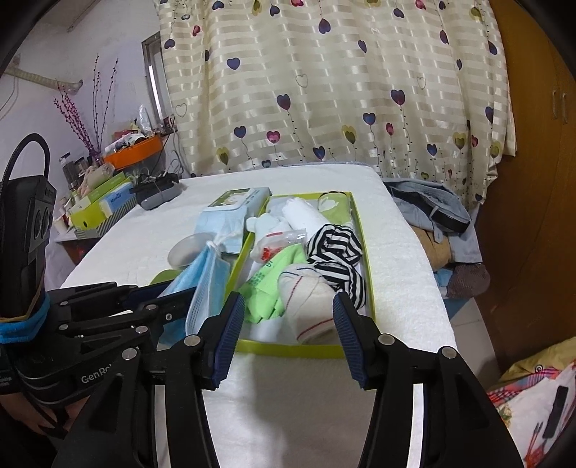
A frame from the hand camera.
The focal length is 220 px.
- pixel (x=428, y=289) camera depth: 8.7 in.
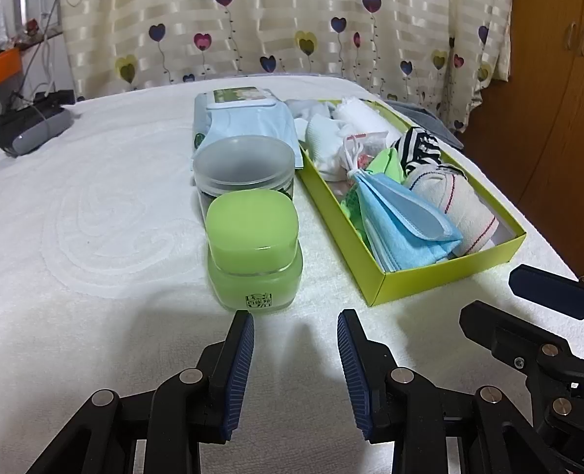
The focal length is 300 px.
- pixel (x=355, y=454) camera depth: 4.6 in.
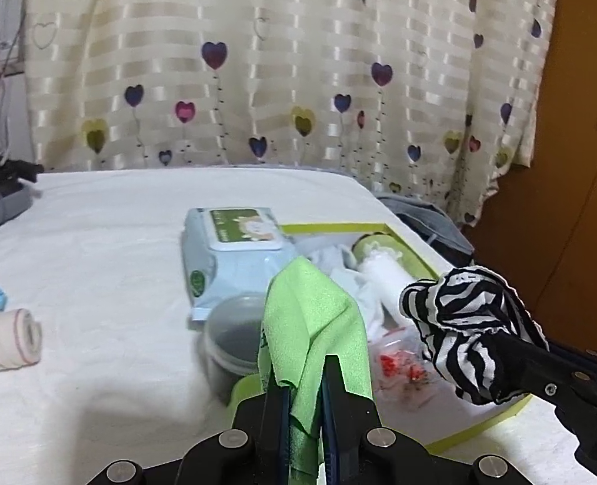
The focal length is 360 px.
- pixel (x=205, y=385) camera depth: 9.8 in.
